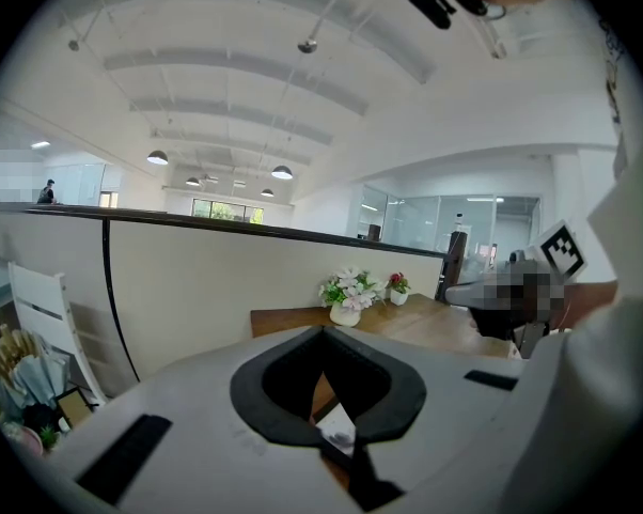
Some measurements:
Could you tell me how far apart the surface at (289, 193) and the surface at (434, 229) really are? No need to be exact.
Answer:
4.6 m.
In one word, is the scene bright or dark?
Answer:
Bright
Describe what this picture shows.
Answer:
A wide-angle view from a gripper shows a wooden table with two small pots of flowers beside a low partition, in a large white room with hanging lamps and glass-walled areas.
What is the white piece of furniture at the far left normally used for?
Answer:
Sitting on
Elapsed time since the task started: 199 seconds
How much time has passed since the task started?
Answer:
199 seconds
Find the distance between the low partition at pixel (209, 289) and the surface at (245, 328). No need to be exact.
Answer:
0.2 m.
